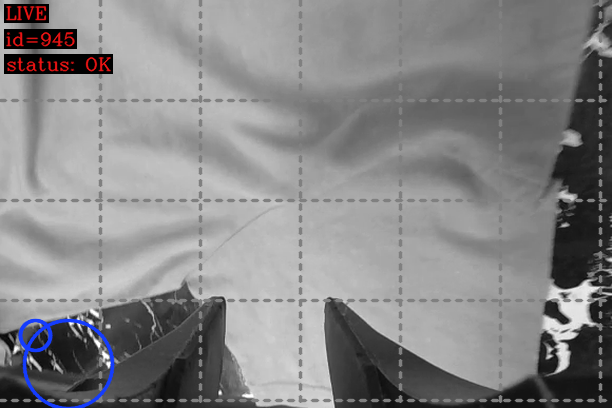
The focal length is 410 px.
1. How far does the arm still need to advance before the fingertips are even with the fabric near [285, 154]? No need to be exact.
10 centimeters
